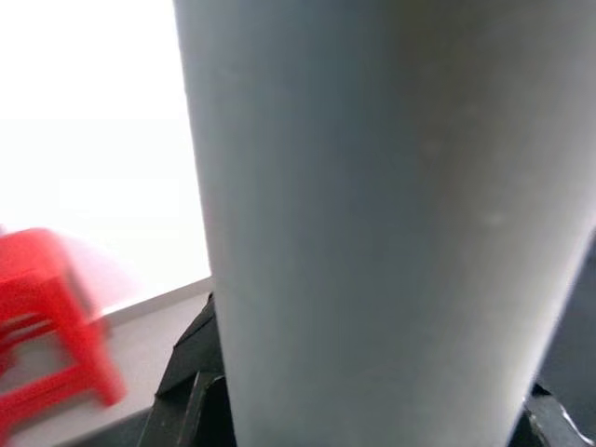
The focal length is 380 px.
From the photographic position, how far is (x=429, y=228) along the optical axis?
0.131ft

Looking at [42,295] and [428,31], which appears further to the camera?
[42,295]

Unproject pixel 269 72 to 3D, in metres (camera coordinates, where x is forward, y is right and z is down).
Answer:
(0.037, -0.003, -0.015)

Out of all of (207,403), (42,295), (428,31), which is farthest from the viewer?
(42,295)

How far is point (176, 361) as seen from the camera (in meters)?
0.069

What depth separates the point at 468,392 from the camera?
0.051 meters

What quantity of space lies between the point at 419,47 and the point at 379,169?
0.040ft

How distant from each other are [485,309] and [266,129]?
3.3 cm

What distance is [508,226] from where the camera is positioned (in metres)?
0.041

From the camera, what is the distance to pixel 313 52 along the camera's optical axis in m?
0.037

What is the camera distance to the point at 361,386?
0.157 feet

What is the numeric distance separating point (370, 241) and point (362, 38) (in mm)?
20

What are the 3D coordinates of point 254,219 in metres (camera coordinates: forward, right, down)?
(0.042, -0.005, 0.000)

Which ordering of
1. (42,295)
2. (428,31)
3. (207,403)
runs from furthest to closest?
(42,295)
(207,403)
(428,31)

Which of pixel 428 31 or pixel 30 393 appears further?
pixel 30 393

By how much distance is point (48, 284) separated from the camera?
0.815m

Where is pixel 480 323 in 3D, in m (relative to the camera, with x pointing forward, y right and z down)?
(0.045, 0.022, 0.013)

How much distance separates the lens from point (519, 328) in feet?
0.153

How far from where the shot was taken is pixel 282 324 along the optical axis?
0.046 metres
